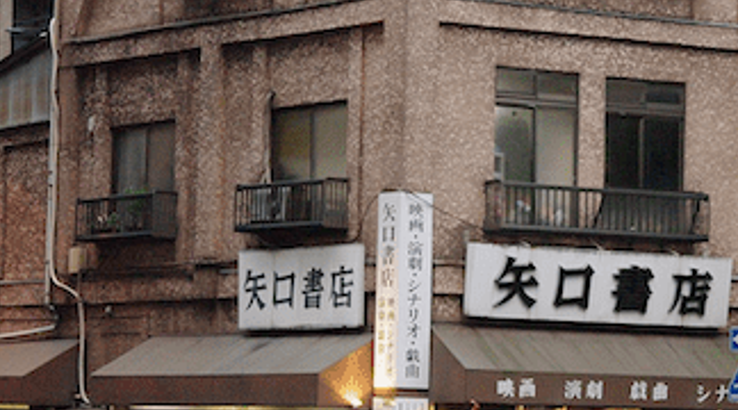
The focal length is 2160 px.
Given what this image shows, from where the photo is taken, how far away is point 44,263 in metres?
35.0

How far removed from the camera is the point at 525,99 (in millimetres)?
29443

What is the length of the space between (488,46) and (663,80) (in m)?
2.67

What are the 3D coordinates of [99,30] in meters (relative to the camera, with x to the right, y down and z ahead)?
(-4.14, -2.68, 33.66)

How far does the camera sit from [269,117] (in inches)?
1213

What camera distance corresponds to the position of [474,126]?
95.3 ft

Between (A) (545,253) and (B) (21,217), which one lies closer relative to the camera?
(A) (545,253)

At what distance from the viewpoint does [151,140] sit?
32.9 m

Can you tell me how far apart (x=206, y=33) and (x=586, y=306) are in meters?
7.00

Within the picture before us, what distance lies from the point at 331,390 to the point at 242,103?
211 inches

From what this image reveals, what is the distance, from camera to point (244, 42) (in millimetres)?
31141

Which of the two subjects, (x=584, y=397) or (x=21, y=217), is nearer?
(x=584, y=397)

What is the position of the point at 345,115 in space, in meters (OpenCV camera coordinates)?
(-0.33, -1.24, 29.84)

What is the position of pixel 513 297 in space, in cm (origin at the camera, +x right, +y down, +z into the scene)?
(193, 123, 2875)

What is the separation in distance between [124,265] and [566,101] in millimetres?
7634

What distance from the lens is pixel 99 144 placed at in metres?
33.6

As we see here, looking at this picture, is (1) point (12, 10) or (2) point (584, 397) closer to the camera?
(2) point (584, 397)

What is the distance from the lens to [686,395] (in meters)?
28.6

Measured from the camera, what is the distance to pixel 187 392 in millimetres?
29770

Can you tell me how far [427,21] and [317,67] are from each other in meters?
2.07

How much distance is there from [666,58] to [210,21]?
6645 mm
